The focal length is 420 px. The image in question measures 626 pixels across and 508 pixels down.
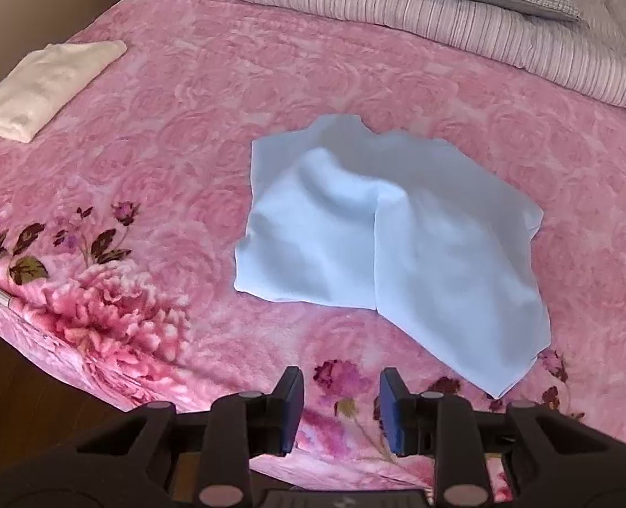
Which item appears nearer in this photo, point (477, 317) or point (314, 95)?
point (477, 317)

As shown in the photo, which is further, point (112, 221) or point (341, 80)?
point (341, 80)

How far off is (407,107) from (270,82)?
252 millimetres

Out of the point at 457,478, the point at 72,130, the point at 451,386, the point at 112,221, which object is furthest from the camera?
the point at 72,130

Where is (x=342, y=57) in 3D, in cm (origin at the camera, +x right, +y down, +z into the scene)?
(5.3, -39.3, 76.6)

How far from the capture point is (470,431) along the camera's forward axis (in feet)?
0.261

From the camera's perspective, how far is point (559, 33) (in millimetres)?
702

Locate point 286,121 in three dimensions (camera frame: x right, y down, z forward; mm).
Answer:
(-45, -218, 662)

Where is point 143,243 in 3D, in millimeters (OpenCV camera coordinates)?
(-223, -15, 518)

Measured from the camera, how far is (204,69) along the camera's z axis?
29.46 inches

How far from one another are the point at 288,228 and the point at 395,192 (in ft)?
0.436

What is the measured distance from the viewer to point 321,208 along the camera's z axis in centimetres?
48.3

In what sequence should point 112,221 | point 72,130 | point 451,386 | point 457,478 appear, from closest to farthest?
point 457,478, point 451,386, point 112,221, point 72,130

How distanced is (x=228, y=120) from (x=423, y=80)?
374 millimetres

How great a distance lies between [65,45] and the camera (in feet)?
2.389

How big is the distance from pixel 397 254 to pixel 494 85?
1.730ft

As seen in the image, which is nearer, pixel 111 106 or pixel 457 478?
pixel 457 478

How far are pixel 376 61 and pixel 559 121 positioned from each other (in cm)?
38.2

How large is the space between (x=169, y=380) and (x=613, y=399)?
543 millimetres

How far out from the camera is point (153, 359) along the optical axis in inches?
17.20

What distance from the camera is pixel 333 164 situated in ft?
1.589

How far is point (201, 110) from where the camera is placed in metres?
0.679

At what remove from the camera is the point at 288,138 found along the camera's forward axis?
611 mm
